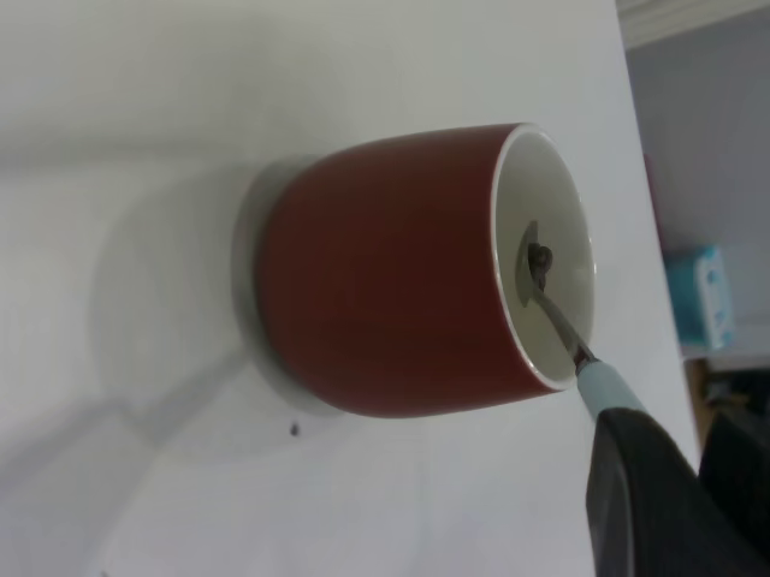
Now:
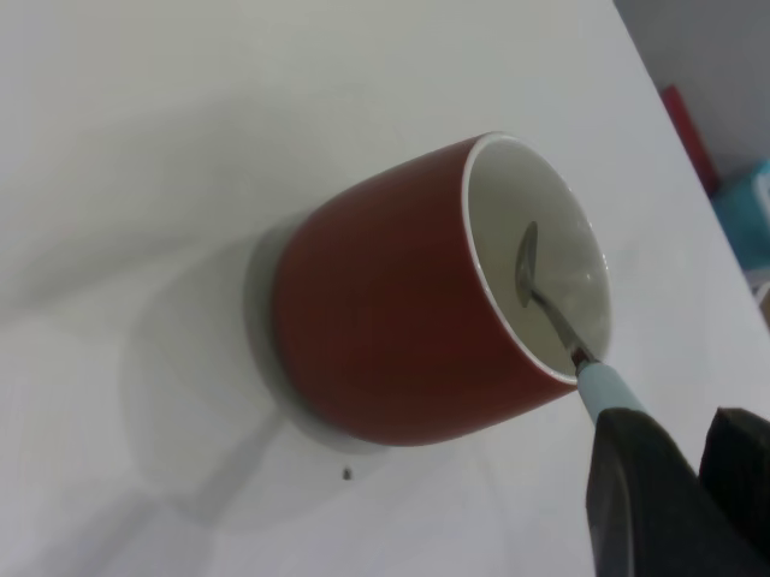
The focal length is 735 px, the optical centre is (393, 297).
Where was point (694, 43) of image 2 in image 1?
[674, 114]
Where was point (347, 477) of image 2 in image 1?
[294, 433]
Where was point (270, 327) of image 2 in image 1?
[254, 263]
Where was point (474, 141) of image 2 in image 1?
[512, 127]
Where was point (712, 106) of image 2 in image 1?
[675, 177]
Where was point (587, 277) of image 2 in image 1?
[579, 292]
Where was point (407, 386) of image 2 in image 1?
[389, 353]
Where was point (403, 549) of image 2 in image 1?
[330, 520]
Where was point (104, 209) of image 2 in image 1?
[118, 93]
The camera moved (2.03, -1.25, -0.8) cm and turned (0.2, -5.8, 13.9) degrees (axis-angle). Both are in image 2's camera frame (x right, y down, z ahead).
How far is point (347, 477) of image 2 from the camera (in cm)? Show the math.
Same point in image 1: (294, 433)
Lens distortion: small
Without the rotation = (294, 433) rotated by (-0.2, 5.8, -13.9) degrees = (404, 446)
Parallax in x = 404 − 347 = 57 px
Pixels from centre = 404 − 393 = 11 px
Depth = (focal length × move right − pixels from centre × move ahead) / parallax = (735 × 2.03 − 11 × (-0.8)) / 57 = (1492.05 − (-8.8)) / 57 = 1500.85 / 57 = 26.3 cm
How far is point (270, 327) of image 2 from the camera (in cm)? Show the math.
Same point in image 1: (254, 263)
Lens distortion: small
Without the rotation = (254, 263) rotated by (-0.2, 5.8, -13.9) degrees = (325, 291)
Parallax in x = 325 − 270 = 55 px
Pixels from centre = 325 − 393 = -68 px
Depth = (focal length × move right − pixels from centre × move ahead) / parallax = (735 × 2.03 − (-68) × (-0.8)) / 55 = (1492.05 − 54.4) / 55 = 1437.65 / 55 = 26.1 cm
